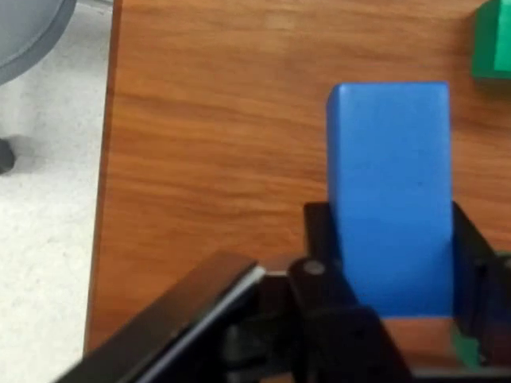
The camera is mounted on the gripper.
At its longest, the blue block measures roughly 6.3 cm.
